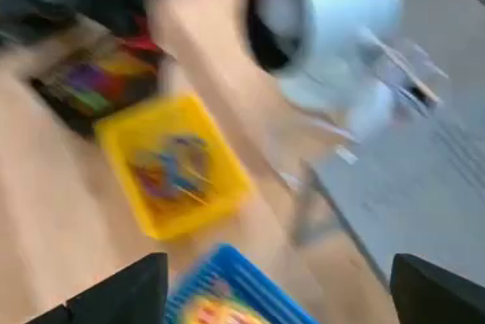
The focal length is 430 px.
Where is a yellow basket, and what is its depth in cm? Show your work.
Location: (133, 131)
Opposite edges: (124, 187), (223, 138)
Size in the image = √((223 - 124)² + (187 - 138)²) = 110 px
True size ≈ 11.7 cm
Distance = focal length × true size / size in the image = 430 × 11.7 / 110 = 45.7 cm
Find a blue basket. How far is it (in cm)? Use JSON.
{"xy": [227, 265], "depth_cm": 40.9}
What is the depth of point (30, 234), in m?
0.474
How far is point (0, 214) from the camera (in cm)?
48.7
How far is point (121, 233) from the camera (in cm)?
47.2
